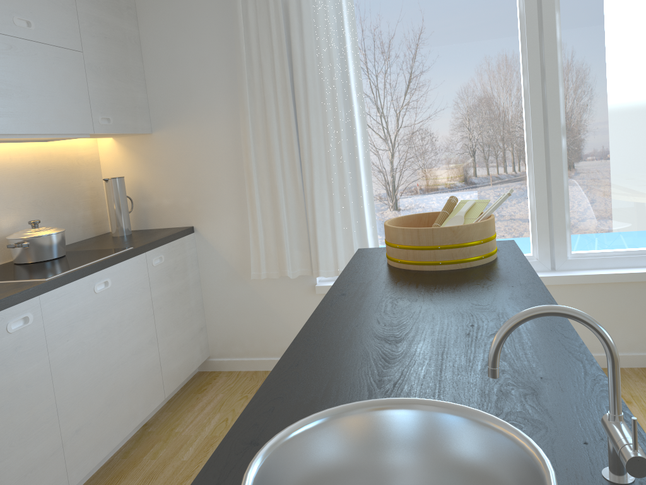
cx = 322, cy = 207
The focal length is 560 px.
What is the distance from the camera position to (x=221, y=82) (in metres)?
3.35

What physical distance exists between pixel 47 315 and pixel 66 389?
1.08ft

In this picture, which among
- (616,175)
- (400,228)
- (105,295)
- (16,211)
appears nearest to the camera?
(400,228)

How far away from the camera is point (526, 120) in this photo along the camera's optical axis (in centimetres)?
310

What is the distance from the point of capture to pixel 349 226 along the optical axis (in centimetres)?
319

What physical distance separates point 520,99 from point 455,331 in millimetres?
2238

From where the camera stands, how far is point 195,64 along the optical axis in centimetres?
337

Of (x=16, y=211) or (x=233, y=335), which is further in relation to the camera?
(x=233, y=335)

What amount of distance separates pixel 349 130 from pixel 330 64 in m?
0.38

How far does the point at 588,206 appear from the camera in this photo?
311cm

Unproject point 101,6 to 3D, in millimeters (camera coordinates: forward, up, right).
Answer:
(3050, 1095, -1211)

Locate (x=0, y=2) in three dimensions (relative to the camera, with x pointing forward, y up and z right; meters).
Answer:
(2.34, 0.85, -1.35)

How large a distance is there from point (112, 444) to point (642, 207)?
2.96 meters

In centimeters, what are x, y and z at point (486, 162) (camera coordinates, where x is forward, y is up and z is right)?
(319, 25, 94)

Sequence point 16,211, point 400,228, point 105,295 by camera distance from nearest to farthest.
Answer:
point 400,228
point 105,295
point 16,211

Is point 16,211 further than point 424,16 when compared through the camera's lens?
No

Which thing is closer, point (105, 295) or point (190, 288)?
point (105, 295)

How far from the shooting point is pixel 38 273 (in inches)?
94.1

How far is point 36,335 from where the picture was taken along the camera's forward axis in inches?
83.9

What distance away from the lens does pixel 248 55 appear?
10.6ft

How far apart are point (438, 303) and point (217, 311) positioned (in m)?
2.37

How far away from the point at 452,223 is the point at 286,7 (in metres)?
1.83

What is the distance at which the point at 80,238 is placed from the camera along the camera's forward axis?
11.0 ft
